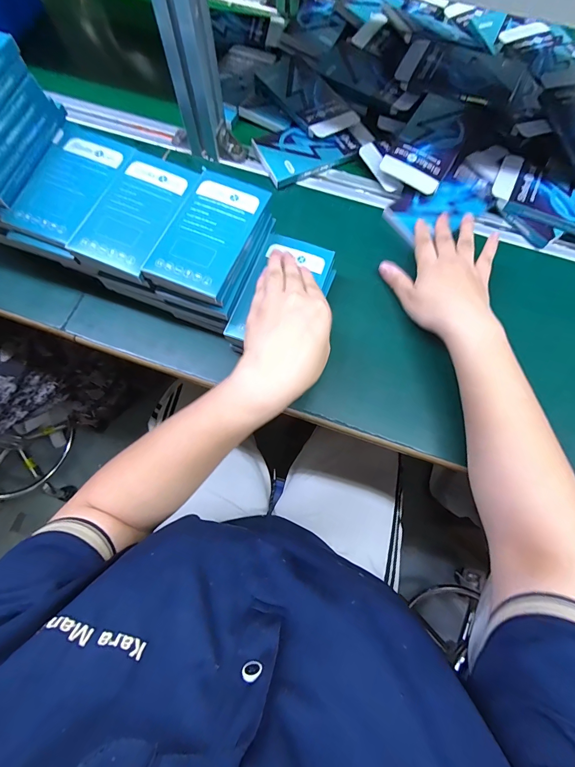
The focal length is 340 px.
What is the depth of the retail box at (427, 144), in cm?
43.7
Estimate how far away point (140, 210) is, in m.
0.33
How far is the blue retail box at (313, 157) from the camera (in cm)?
45.3
